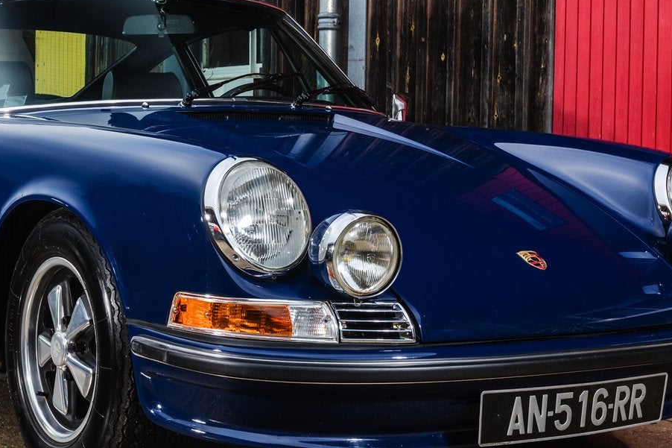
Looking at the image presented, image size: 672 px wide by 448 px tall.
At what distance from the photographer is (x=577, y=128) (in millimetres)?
5959

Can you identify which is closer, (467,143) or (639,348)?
(639,348)

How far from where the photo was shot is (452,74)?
6613 millimetres

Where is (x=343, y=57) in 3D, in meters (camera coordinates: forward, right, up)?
(7.27, 0.04, 0.96)

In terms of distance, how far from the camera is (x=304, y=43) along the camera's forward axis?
4512 mm

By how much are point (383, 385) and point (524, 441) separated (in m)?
0.42

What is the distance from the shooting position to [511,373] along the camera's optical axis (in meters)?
2.90

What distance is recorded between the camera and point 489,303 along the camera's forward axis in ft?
9.81

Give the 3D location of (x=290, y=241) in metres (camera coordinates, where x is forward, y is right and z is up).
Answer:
(2.84, -0.10, -0.04)

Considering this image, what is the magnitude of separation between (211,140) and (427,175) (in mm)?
580

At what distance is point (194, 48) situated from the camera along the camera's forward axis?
14.0 ft

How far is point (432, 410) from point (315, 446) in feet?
0.90

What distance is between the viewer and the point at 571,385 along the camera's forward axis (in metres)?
3.01

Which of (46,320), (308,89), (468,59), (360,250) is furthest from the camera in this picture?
(468,59)

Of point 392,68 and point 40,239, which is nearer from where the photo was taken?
point 40,239

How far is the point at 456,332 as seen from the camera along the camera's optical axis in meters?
2.91

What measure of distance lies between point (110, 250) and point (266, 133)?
0.58 metres

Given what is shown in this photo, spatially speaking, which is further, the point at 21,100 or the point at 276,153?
the point at 21,100

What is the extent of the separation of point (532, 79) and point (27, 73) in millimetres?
2957

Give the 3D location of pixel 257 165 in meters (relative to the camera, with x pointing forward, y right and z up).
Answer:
(2.91, -0.18, 0.13)

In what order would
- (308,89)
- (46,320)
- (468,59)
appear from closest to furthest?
(46,320) < (308,89) < (468,59)

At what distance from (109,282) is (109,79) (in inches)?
43.6

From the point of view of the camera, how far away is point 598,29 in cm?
585
